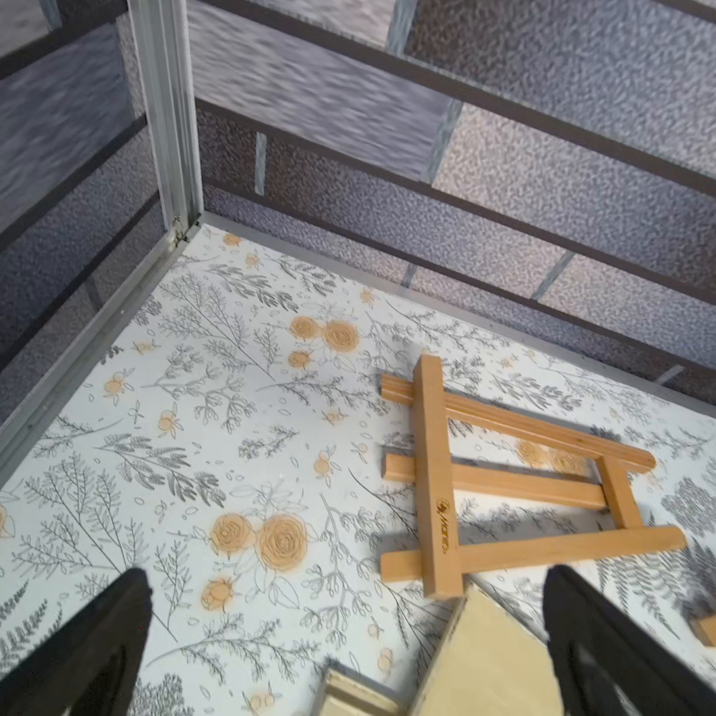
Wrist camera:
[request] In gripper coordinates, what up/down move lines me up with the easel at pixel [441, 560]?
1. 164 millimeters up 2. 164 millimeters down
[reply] 2.
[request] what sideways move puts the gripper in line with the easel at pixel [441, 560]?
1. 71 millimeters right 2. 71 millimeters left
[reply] 1.
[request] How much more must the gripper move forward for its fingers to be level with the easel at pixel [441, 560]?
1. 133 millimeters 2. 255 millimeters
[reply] 1.
